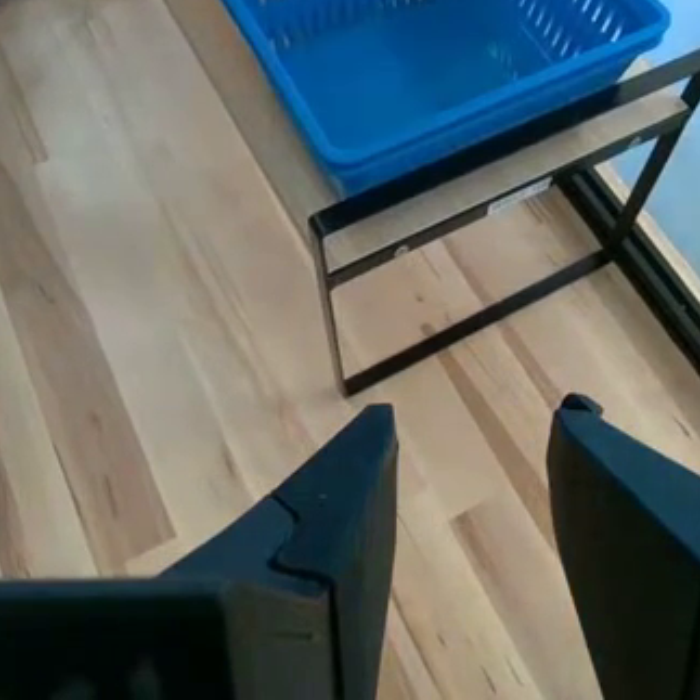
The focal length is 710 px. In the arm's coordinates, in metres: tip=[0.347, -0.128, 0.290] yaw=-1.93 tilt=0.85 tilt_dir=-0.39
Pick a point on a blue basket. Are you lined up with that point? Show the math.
Blue basket: pixel (432, 27)
Where the gripper would land if it went straight down: (413, 615)
Error right in the image ~ 0.002 m
Error up in the image ~ 0.252 m
Image right, in the arm's axes = (cos(yaw), sin(yaw)) = (cos(-1.93), sin(-1.93)) = (-0.352, -0.936)
Image up, in the arm's axes = (-sin(yaw), cos(yaw)) = (0.936, -0.352)
Move = error right * image right + error up * image up = 0.002 * (-0.352, -0.936) + 0.252 * (0.936, -0.352) = (0.235, -0.091) m
New position = tip + move = (0.347, -0.128) + (0.235, -0.091) = (0.582, -0.219) m
Distance to move = sqrt(0.235**2 + (-0.091)**2) = 0.252 m
Lined up (within 0.02 m)? 0.252 >= 0.02, so no
